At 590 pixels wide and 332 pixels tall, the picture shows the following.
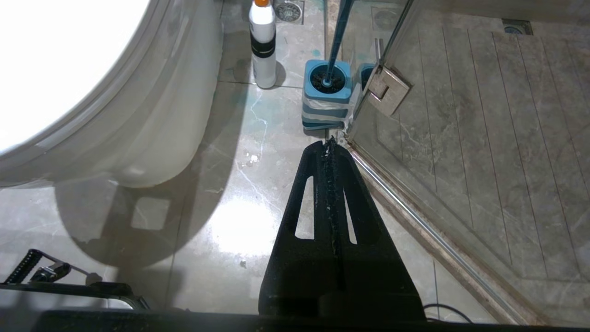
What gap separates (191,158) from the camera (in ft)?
2.452

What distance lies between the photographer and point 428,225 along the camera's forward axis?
653 mm

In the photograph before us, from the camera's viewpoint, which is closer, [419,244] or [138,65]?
[138,65]

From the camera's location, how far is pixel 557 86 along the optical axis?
32.6 centimetres

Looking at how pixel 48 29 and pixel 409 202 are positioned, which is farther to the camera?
pixel 409 202

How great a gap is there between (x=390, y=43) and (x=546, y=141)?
242 mm

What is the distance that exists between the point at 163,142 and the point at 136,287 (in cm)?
32.1

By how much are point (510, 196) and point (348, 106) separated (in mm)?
341

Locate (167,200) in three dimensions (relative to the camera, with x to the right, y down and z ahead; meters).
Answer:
(-0.297, 0.089, 0.708)

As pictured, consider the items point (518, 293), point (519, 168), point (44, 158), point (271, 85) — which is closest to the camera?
point (44, 158)

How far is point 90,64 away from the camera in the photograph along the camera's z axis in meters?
0.319

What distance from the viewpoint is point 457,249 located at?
637 mm

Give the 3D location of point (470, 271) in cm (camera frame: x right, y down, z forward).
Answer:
(38.3, 23.2, 62.2)

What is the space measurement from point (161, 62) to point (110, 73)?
0.100 m

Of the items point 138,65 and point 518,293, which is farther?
point 518,293

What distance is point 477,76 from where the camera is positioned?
379mm

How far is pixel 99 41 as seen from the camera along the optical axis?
32.8 cm

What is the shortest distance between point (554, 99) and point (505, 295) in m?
0.463

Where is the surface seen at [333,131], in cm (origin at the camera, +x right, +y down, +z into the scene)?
(10.3, -7.8, 73.4)

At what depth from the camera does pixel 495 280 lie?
2.029 feet

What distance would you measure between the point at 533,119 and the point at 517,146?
5.3cm

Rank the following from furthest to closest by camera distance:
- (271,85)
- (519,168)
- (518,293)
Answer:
(271,85)
(518,293)
(519,168)

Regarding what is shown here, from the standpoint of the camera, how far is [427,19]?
37.1cm
